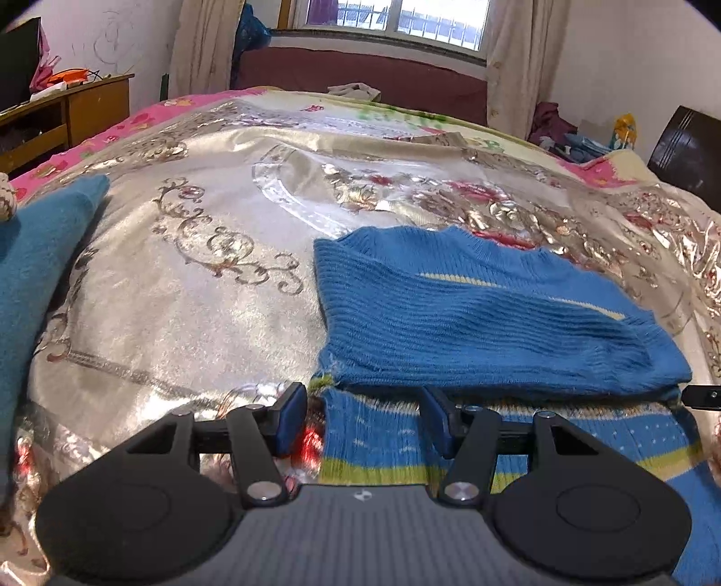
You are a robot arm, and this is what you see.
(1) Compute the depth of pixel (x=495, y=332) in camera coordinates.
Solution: 0.205 m
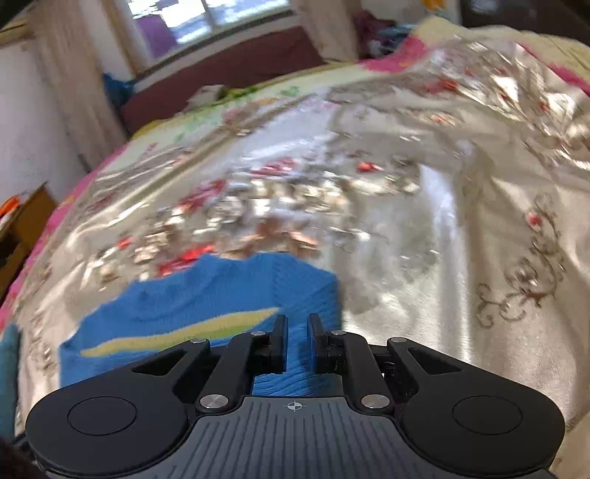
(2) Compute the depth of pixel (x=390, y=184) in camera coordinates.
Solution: 0.302 m
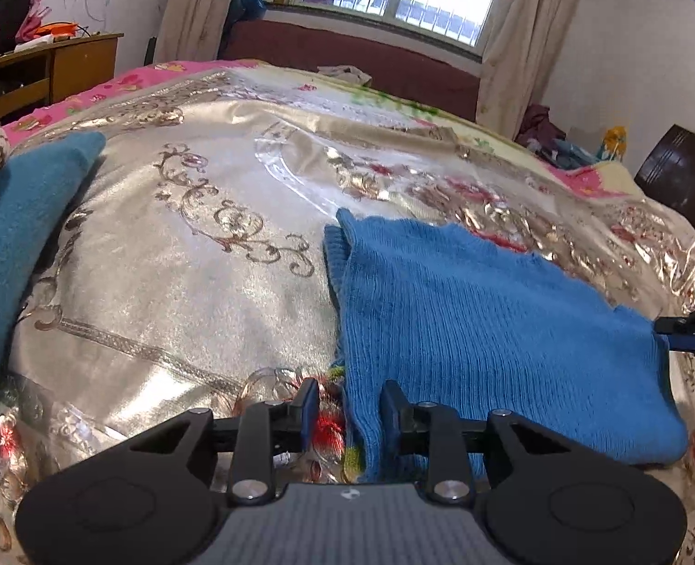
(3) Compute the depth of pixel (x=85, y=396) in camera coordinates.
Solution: 0.115 m
